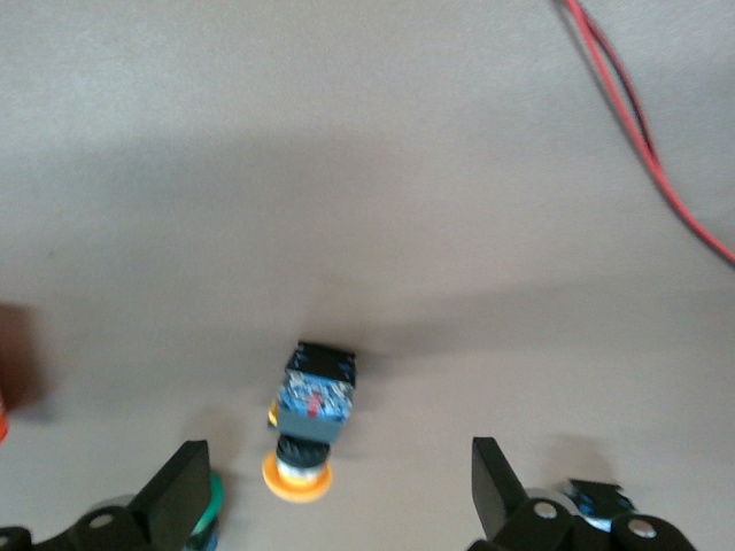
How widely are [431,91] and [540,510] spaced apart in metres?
0.159

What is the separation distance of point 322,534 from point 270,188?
0.752 ft

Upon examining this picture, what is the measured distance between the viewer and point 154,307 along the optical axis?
23.3 centimetres

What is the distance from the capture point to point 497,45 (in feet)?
0.590

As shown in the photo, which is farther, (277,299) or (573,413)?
(573,413)

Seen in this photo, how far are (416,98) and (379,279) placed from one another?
8.5 cm

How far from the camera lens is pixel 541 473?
26.6 centimetres

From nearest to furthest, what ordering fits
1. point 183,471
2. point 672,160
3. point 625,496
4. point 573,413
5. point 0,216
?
point 183,471, point 672,160, point 0,216, point 573,413, point 625,496

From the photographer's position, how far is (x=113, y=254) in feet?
0.727

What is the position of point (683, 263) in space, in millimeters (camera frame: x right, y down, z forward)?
(151, -8, 213)

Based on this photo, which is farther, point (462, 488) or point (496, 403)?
point (462, 488)

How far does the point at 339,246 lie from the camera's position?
216 mm

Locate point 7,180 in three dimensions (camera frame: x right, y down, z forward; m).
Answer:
(-0.172, -0.047, 0.209)

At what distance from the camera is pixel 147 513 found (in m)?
0.112

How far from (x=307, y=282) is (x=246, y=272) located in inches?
1.22

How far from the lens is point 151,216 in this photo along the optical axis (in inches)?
8.39

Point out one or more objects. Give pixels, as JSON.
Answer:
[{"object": "green cap", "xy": [210, 505]}]

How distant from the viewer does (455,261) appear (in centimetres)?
21.6
